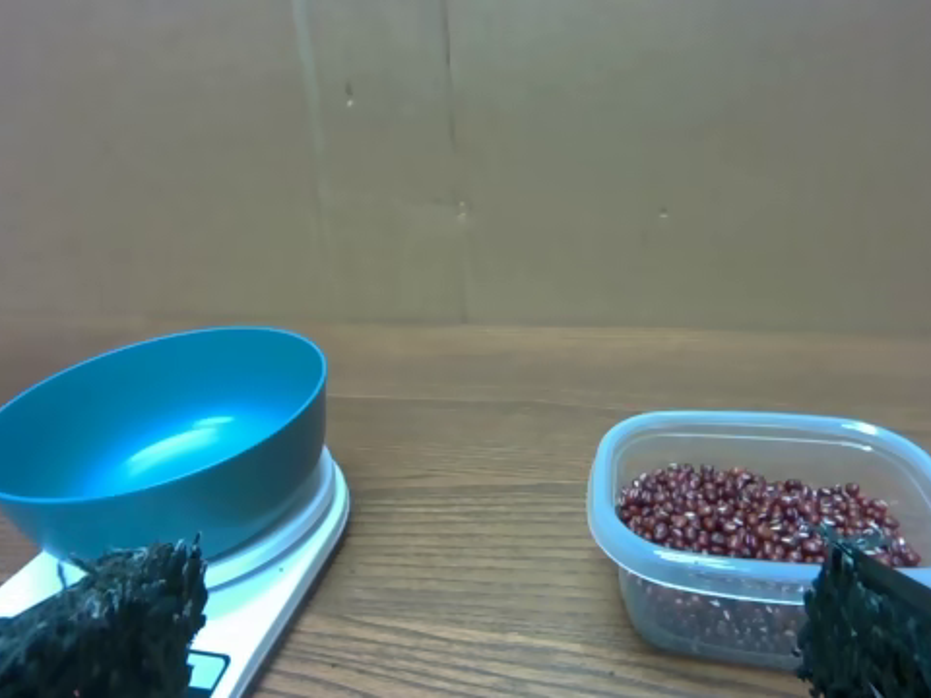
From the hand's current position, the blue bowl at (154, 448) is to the left.
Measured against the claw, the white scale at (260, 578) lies left.
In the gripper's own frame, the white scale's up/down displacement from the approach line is seventeen centimetres down.
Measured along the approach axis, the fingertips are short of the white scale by seventeen centimetres.
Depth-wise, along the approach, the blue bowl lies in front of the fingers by twenty-five centimetres.
